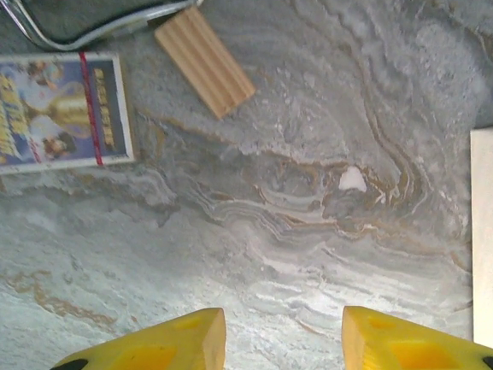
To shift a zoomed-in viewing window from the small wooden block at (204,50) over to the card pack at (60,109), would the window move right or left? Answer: Left.
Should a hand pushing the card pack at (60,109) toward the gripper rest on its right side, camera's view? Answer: No.
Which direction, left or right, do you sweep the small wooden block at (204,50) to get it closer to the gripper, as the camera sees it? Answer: Right.
